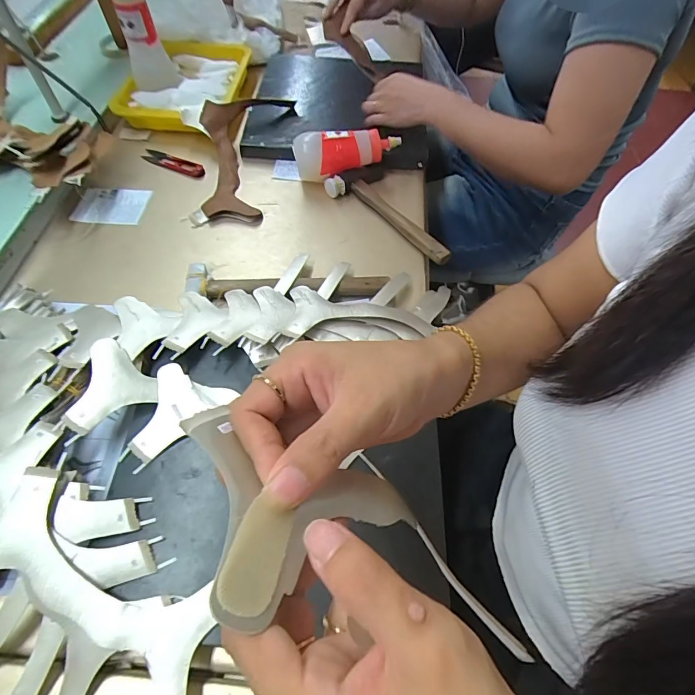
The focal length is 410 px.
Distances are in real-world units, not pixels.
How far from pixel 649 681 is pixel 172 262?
0.582 metres

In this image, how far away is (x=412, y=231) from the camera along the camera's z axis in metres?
0.564

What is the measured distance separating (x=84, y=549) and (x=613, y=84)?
740 millimetres

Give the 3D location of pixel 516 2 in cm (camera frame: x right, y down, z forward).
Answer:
(25.0, -51.1, 60.8)

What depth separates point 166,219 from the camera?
1.939 feet

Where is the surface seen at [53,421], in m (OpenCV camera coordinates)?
(-0.273, 0.068, 0.380)

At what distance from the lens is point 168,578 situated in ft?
1.100

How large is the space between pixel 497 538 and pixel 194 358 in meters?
0.335

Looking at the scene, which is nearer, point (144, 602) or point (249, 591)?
point (249, 591)

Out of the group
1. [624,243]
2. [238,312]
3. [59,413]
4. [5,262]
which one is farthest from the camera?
[5,262]

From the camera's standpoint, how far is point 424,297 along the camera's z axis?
52.7 centimetres

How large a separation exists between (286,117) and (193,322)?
0.435 meters

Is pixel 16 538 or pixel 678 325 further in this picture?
pixel 16 538

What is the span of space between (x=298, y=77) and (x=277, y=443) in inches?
29.71

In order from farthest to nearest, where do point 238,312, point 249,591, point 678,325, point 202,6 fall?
point 202,6, point 238,312, point 678,325, point 249,591

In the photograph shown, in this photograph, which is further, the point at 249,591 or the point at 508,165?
the point at 508,165

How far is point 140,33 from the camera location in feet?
2.060

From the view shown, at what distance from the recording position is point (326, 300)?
48.4 centimetres

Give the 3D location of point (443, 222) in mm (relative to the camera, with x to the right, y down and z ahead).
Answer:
(178, -232, 763)

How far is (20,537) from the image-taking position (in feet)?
1.067

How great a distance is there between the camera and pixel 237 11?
2.582ft

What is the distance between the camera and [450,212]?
2.473 feet

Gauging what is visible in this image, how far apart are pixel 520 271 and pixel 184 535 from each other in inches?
29.62
